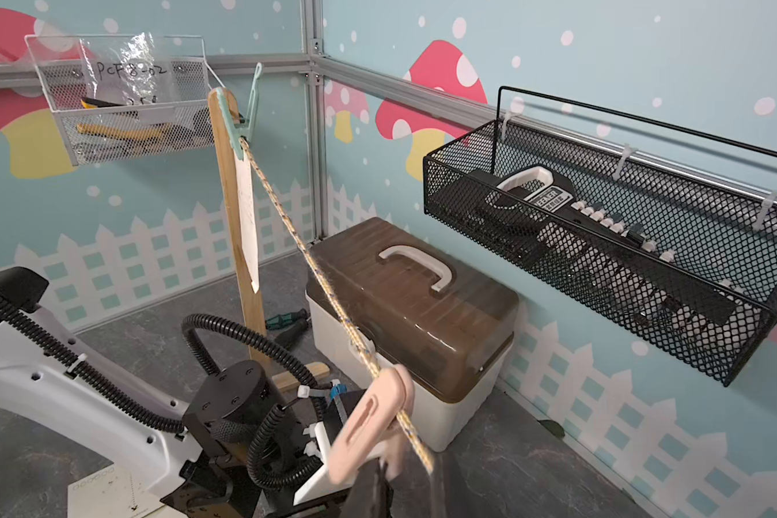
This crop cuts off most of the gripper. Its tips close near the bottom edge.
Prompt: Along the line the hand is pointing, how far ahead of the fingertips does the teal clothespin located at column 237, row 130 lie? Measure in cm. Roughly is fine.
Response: 29 cm

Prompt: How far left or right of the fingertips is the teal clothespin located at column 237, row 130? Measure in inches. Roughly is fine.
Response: left by 6 in

